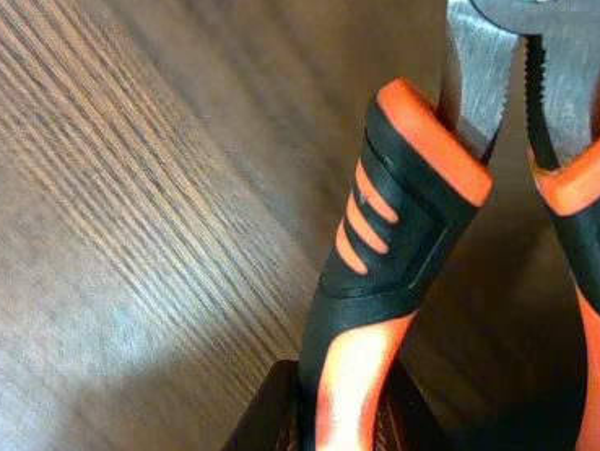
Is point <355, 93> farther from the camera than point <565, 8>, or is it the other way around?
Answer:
point <355, 93>
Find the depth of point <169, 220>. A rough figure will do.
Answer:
10cm
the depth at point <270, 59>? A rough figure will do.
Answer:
9cm
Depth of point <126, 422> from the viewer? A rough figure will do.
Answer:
13cm
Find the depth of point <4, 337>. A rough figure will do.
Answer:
12cm
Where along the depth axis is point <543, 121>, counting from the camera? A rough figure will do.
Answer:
6cm
